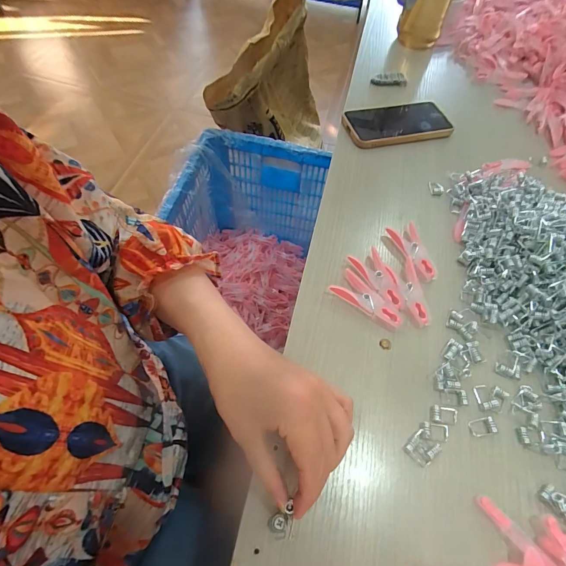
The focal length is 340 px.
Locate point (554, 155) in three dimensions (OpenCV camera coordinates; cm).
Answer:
(40.5, -18.8, 48.7)

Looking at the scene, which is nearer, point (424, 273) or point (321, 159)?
point (424, 273)

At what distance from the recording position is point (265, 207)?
48.49 inches

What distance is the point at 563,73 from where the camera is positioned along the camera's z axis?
1.845ft

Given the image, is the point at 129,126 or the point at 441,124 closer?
the point at 441,124

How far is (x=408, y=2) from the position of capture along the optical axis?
60.3cm

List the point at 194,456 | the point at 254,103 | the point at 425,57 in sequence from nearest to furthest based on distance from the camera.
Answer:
the point at 194,456, the point at 425,57, the point at 254,103

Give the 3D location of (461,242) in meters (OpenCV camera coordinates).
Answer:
(0.214, -0.046, 0.390)

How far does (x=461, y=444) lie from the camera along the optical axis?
27.1 centimetres

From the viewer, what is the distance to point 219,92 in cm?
106.2

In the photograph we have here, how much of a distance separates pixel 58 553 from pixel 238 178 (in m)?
1.050

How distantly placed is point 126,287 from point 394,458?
28.1 centimetres

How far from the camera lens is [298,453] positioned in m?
0.206

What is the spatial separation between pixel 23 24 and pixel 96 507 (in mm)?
2695

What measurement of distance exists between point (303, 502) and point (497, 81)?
2.371 feet

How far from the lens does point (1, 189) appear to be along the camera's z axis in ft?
0.691

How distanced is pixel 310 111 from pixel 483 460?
4.778ft

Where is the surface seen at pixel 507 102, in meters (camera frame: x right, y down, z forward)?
(0.378, -0.299, 0.561)

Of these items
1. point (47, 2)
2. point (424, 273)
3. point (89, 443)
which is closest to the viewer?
point (89, 443)

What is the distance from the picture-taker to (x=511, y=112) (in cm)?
55.1

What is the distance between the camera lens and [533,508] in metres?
0.245

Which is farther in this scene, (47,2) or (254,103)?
(47,2)

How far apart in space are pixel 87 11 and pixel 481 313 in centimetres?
271.1
